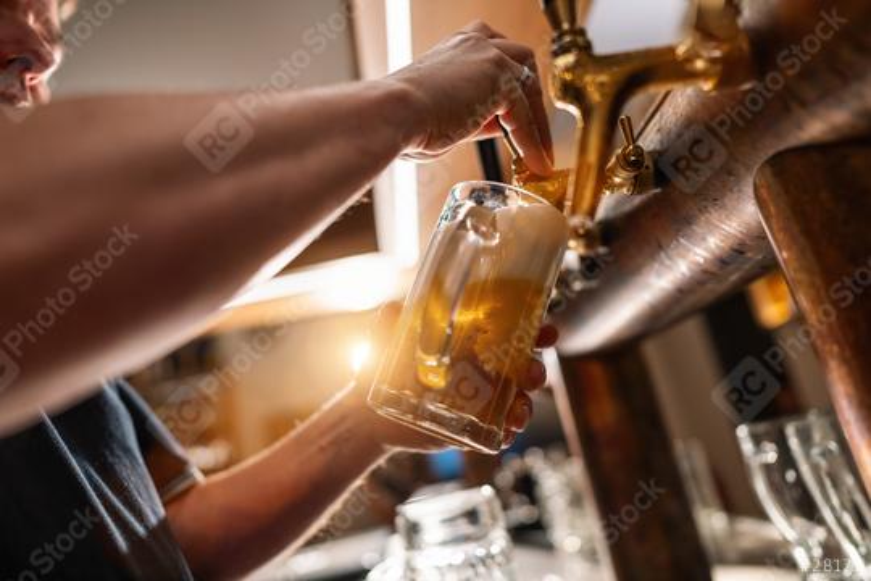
The range from the camera to the spot at (518, 81) is 0.60 metres.
Between the spot at (802, 58) and the glass mug handle at (452, 292), the object deeper in the scene is the glass mug handle at (452, 292).
The beer glass mug at (473, 315) is at a depth of 0.59 metres.
The camera's distance to the spot at (478, 397) comes out to 0.61 metres.
